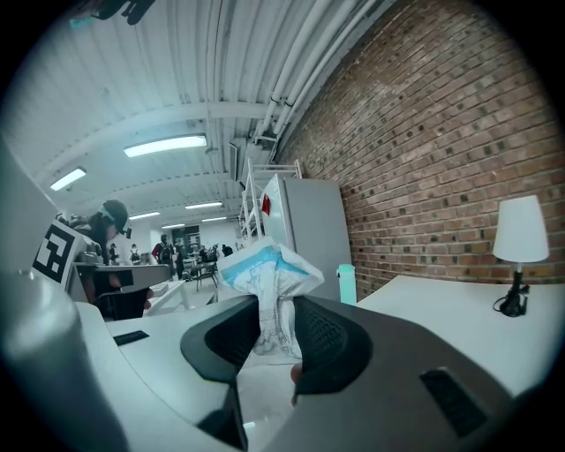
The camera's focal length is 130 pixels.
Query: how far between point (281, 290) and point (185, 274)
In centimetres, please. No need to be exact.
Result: 486
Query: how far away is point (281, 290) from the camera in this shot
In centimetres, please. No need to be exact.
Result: 9
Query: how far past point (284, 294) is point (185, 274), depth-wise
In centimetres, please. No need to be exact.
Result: 351
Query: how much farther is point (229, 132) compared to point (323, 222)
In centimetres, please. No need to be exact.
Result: 90
